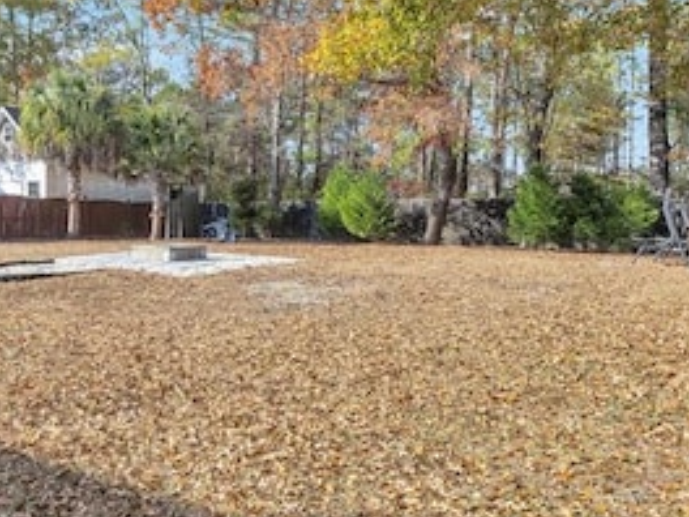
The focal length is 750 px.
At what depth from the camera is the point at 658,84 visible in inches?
619

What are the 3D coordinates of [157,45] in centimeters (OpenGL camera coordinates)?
(-732, 823, -2819)

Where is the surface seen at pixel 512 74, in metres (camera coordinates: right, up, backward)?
(4.35, 4.97, -21.10)

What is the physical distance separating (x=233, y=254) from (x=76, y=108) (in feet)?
27.6

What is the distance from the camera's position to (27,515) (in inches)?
118

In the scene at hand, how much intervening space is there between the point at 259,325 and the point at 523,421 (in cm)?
347

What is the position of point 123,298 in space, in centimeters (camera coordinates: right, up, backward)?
(-278, -50, -904)

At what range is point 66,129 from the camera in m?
20.5

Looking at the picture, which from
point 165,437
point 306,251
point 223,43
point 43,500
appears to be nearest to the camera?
point 43,500

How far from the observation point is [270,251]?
17298 mm

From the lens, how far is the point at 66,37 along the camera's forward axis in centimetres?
2893

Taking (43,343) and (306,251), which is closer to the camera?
(43,343)

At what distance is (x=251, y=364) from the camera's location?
230 inches

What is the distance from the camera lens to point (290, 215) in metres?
25.7

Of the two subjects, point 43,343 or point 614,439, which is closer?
point 614,439

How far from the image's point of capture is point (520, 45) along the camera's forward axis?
25.3 ft

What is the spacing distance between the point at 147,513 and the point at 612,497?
2040 millimetres

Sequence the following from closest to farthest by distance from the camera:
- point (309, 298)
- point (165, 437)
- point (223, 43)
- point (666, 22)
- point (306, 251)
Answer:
point (165, 437) → point (666, 22) → point (309, 298) → point (306, 251) → point (223, 43)

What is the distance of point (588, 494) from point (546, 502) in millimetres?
235

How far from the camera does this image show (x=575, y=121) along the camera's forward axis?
2541 centimetres

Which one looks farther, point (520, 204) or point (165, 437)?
point (520, 204)

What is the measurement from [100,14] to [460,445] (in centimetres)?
2889

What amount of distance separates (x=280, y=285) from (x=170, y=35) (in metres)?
19.6
